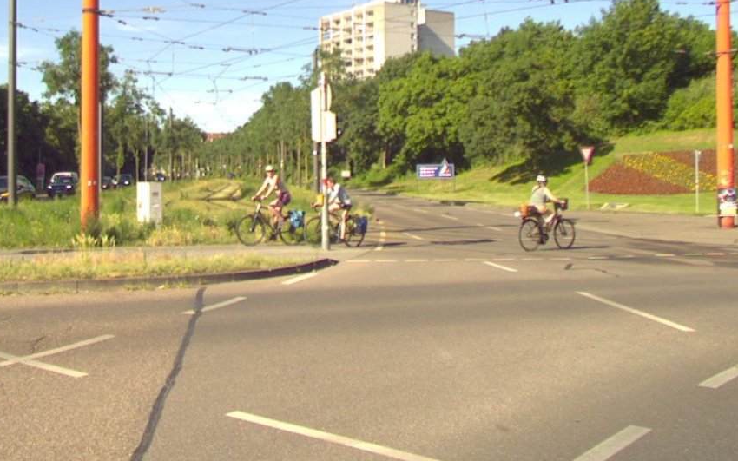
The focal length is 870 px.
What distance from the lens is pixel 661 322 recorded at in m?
10.1

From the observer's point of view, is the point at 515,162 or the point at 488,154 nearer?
the point at 488,154

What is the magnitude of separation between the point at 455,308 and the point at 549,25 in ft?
250

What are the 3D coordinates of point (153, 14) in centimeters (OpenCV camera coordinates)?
(-494, -485, 1926)

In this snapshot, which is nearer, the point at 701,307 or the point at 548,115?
the point at 701,307

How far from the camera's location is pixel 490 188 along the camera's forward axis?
64.7 meters

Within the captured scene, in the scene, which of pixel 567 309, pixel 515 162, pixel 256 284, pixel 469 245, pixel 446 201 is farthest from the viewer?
pixel 515 162

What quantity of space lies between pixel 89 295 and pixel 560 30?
78249 mm

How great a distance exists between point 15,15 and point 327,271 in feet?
66.1

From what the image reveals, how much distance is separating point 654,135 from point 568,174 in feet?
23.1

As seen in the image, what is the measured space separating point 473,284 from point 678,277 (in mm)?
4091

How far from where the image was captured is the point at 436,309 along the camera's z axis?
10.6 meters

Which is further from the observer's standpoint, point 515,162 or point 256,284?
point 515,162

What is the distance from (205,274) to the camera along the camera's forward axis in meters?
12.2

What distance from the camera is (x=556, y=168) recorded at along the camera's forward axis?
63.4 meters

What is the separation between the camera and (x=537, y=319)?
10022 mm

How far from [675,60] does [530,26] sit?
58.8 feet

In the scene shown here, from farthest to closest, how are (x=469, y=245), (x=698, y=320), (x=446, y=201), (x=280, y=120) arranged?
(x=280, y=120) → (x=446, y=201) → (x=469, y=245) → (x=698, y=320)

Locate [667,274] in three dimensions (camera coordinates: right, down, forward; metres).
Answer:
(4.86, 0.67, 16.03)

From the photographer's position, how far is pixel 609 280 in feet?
47.5

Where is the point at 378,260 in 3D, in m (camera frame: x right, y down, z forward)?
(0.13, 0.56, 17.43)

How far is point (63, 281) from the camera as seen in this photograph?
35.9 feet

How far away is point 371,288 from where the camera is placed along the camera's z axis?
12.4 metres
